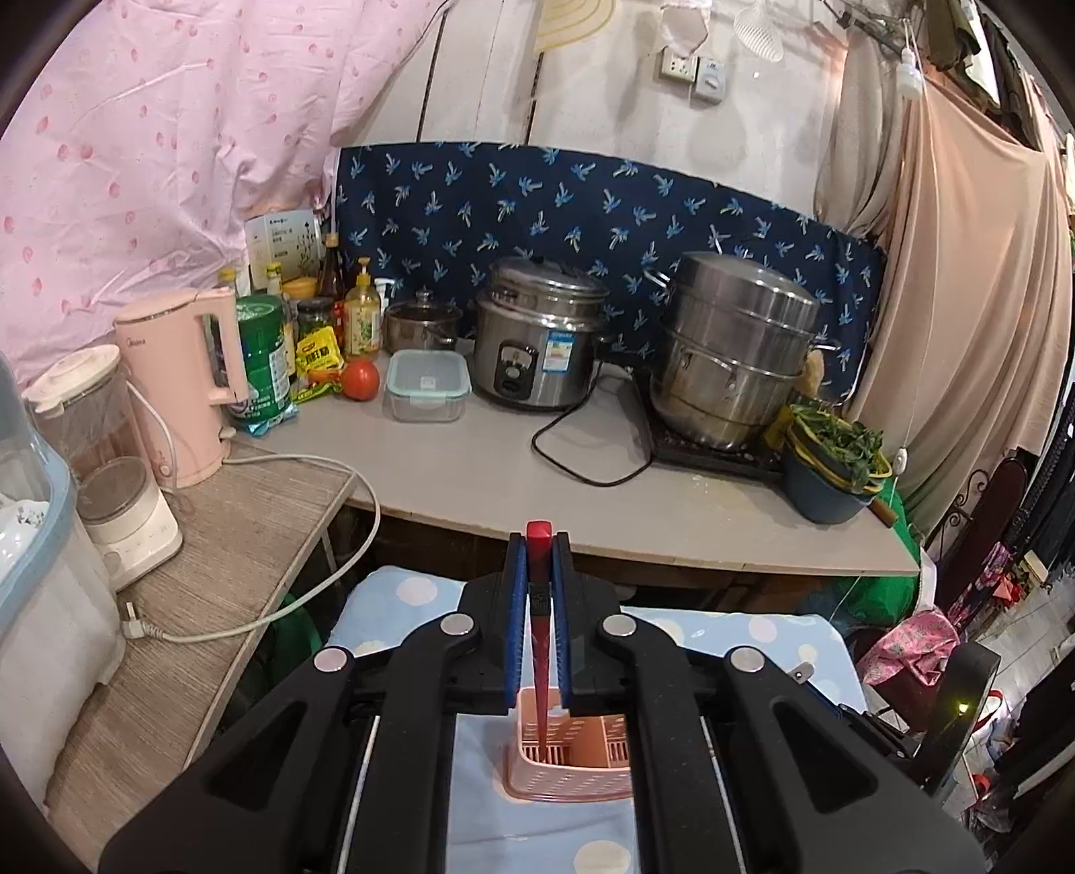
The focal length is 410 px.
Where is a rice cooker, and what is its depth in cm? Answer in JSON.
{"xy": [538, 337], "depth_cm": 69.8}
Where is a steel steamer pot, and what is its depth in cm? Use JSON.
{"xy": [733, 350], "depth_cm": 60.3}
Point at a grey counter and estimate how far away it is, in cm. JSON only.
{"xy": [511, 471], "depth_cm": 62.7}
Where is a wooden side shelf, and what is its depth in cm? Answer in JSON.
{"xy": [222, 572], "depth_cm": 32.8}
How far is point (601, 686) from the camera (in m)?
0.06
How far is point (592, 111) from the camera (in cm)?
78.9
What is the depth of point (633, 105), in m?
0.77
